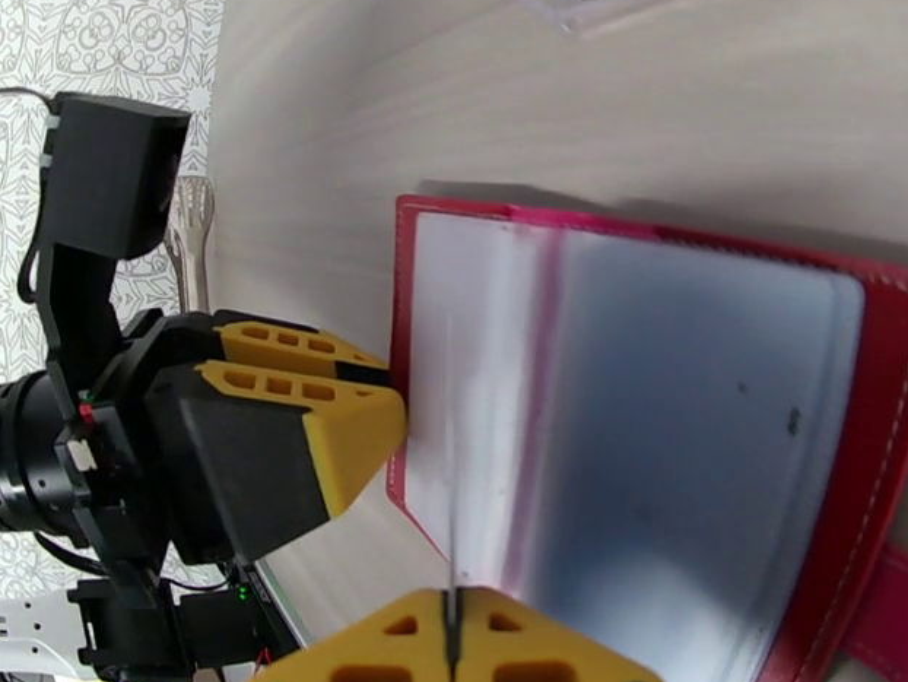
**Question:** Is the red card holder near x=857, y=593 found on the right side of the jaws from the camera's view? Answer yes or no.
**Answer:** Yes

